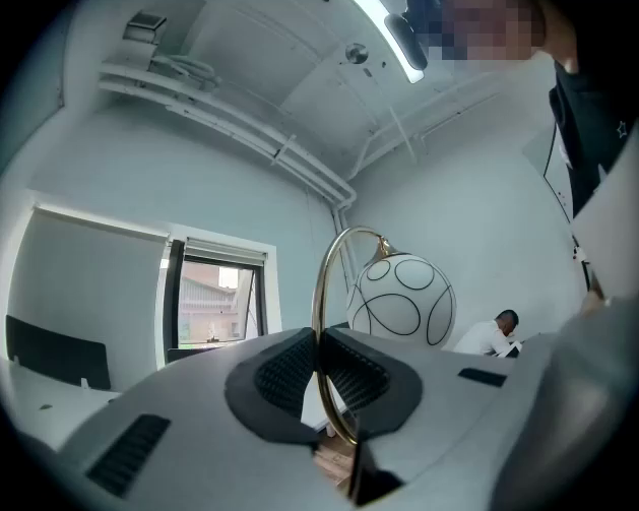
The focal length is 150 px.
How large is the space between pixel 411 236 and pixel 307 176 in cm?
153.5

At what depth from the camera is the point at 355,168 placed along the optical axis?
205.0 cm

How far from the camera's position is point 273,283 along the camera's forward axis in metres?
1.257

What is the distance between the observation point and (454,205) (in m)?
1.484

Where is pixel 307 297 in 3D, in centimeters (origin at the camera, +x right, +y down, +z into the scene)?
(-11.4, 39.3, 140.8)

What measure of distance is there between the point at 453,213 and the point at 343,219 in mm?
1540

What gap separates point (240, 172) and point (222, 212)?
55.6cm

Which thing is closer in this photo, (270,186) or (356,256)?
(270,186)

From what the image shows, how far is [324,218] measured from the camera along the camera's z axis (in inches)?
84.83

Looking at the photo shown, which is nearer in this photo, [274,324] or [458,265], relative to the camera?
[274,324]

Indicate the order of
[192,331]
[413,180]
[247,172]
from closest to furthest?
[192,331], [247,172], [413,180]

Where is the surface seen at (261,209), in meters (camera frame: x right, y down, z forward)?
(-0.541, -0.430, 1.351)

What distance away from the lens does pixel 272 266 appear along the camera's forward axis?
1305 mm

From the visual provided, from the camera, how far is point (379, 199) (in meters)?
2.153

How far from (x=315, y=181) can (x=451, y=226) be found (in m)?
1.783

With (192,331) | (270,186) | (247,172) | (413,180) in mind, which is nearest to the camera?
(192,331)

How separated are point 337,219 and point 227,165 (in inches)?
64.53

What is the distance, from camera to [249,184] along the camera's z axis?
1340 mm

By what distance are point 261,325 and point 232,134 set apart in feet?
5.873

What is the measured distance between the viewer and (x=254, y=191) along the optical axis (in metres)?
1.363

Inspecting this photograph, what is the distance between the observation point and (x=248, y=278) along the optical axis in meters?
1.379

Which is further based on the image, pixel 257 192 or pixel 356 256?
pixel 356 256

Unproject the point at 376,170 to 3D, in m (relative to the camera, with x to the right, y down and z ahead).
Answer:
(0.933, -1.396, 2.240)
